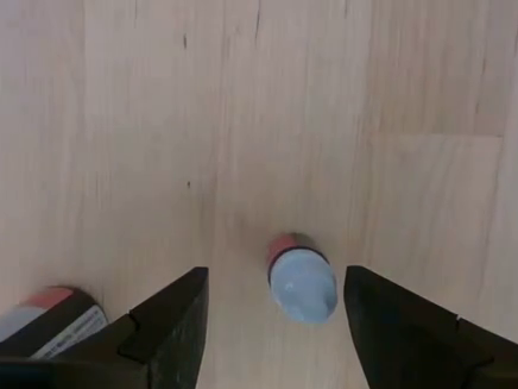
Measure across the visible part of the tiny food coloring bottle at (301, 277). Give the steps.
Real size ≈ 1.7 cm
Edge pixels: (267, 277), (335, 277)
Apparent size = 335 − 267 = 68 px
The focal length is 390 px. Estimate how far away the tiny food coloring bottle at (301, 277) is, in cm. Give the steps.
Depth = focal length × real size ÷ apparent size = 390 × 1.7 ÷ 68 = 9.8 cm
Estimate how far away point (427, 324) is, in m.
0.071
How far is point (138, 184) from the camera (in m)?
0.122
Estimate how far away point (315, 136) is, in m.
0.119
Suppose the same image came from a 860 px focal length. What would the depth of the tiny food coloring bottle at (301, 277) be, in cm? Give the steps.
Depth = focal length × real size ÷ apparent size = 860 × 1.7 ÷ 68 = 21.5 cm
